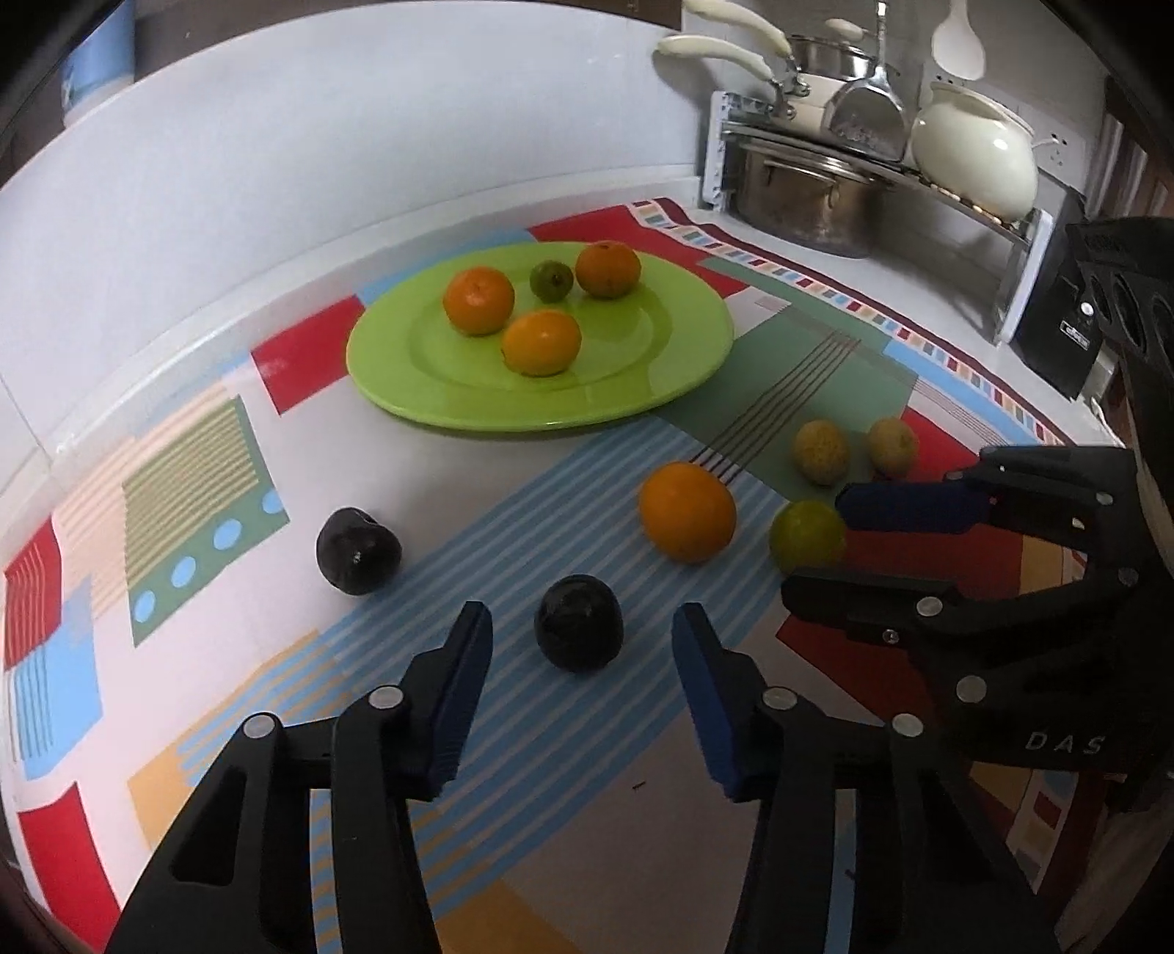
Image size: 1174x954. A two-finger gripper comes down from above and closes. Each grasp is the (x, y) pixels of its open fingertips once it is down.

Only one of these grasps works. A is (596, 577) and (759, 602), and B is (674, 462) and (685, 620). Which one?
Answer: B

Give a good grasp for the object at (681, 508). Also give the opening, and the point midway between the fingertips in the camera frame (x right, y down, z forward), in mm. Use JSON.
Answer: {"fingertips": [[605, 509], [757, 553]], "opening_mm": 56, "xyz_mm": [35, 12, 153]}

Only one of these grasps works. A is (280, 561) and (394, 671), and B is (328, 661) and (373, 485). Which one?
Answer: B

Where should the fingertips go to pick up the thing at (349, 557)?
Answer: [[312, 608], [420, 525]]

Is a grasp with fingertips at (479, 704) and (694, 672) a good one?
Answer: No

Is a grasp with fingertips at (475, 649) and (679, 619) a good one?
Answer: Yes

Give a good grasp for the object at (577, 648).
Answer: [[501, 634], [655, 630]]

